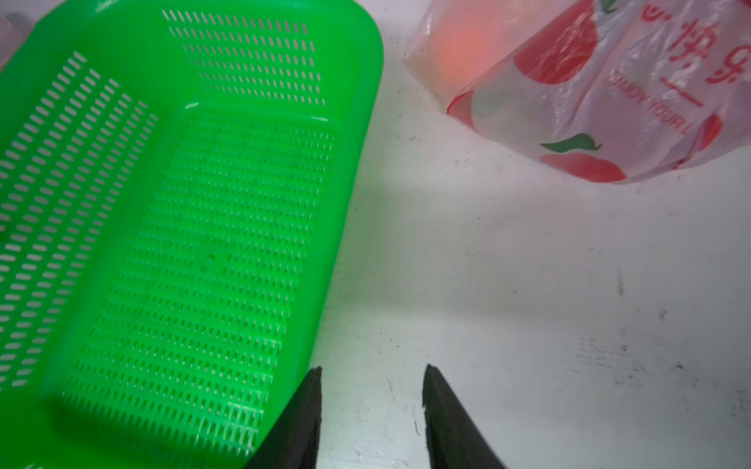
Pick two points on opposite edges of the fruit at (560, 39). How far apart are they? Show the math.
Real size ≈ 3.6 cm
Edge pixels: (547, 25), (584, 66)
Apparent size = sqrt((584 - 547)^2 + (66 - 25)^2) = 55 px
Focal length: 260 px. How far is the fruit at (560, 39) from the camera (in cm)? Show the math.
Distance from the camera = focal length * real size / apparent size = 260 * 3.6 / 55 = 17.0 cm
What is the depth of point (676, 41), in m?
0.141
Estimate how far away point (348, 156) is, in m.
0.150
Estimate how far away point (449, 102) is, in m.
0.237
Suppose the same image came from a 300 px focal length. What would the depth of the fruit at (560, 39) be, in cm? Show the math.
Distance from the camera = focal length * real size / apparent size = 300 * 3.6 / 55 = 19.6 cm
